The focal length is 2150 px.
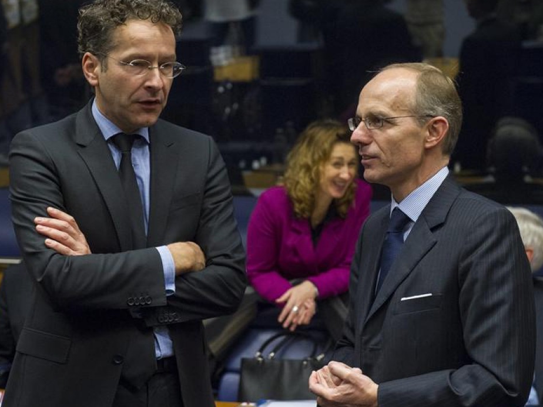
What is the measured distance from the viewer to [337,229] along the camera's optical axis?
8961 millimetres

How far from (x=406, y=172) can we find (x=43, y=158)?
866 millimetres

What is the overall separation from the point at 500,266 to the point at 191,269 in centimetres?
104

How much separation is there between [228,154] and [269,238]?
5.29 feet

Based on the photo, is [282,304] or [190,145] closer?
[190,145]

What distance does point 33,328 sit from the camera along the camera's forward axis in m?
4.60

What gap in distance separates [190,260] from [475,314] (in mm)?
1007

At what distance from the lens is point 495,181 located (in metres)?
10.0

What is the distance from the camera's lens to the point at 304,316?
343 inches

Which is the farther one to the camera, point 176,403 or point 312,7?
point 312,7

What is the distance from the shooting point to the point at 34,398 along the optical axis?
14.9ft

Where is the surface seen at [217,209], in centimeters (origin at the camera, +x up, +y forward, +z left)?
(-2, 502, 13)

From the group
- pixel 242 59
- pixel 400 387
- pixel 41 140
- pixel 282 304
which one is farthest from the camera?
pixel 242 59

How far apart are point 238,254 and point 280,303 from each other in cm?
376

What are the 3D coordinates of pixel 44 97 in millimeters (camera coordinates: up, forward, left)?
(537, 10827, 1146)

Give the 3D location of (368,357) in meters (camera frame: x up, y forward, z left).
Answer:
(-0.31, 4.30, -0.19)

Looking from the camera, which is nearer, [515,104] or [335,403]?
[335,403]

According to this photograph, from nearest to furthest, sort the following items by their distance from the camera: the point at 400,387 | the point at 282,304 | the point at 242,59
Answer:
the point at 400,387 < the point at 282,304 < the point at 242,59

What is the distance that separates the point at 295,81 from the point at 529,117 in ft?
3.91

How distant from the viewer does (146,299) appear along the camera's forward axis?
4.61 m

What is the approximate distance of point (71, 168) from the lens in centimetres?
471

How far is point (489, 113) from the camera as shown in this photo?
32.5 feet

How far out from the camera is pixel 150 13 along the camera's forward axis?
15.7 ft
